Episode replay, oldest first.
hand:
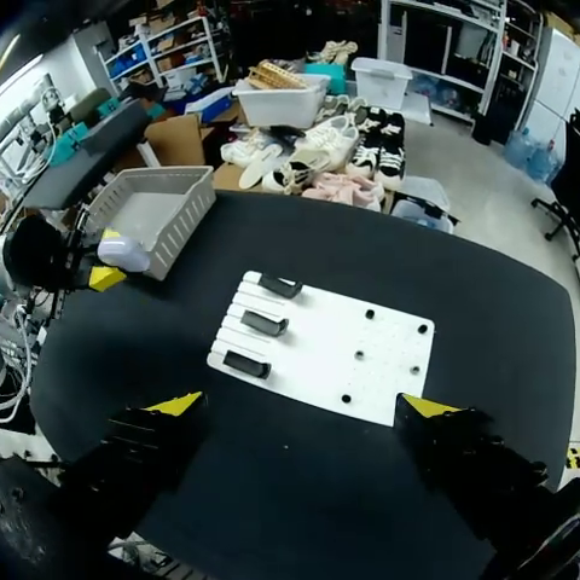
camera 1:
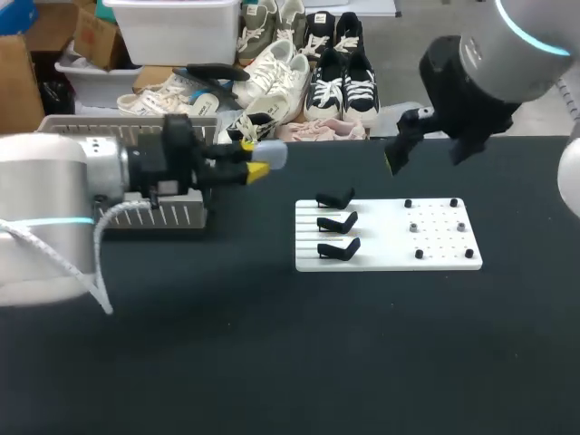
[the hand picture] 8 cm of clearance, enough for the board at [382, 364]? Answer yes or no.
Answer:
no
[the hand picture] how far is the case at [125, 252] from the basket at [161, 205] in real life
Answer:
41.9 cm
